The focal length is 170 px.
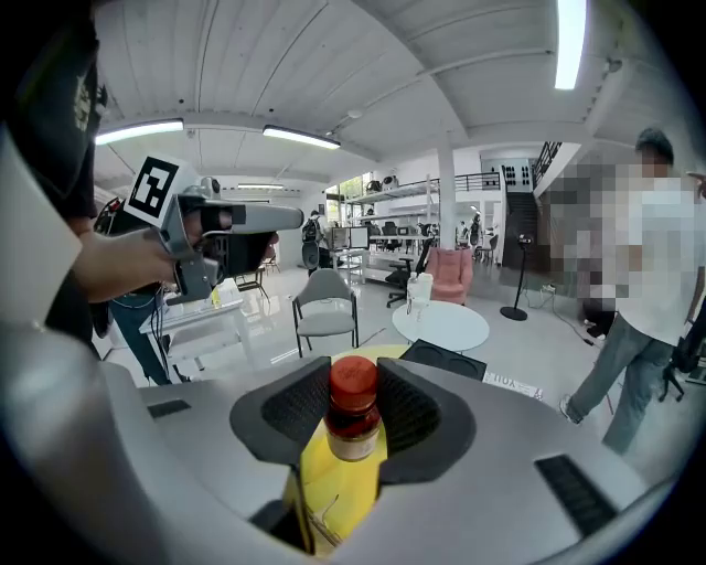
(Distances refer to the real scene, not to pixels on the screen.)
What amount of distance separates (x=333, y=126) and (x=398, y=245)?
3.472 metres

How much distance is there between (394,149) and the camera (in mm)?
2949

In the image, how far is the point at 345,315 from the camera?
4.567 feet

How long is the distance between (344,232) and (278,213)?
10.485 feet

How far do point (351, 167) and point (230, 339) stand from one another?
4.457m

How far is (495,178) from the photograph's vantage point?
5.273 meters

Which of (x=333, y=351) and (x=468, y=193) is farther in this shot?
(x=468, y=193)

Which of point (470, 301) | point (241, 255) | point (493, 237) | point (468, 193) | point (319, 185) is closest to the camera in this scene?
point (241, 255)

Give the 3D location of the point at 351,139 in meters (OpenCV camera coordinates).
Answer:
(-0.051, -2.564, 2.578)

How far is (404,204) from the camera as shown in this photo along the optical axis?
719.0 cm

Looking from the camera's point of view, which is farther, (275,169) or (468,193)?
(468,193)

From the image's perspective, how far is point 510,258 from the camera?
319.1 cm

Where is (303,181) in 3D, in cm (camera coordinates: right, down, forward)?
(-154.8, -299.1, 464.8)

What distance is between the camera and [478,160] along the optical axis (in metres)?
5.371

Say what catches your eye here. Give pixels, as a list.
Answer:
- small bottle [354,425]

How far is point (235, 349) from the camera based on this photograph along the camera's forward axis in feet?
5.408

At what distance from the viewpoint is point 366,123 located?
81.06 inches

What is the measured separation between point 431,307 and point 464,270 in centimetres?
146.6
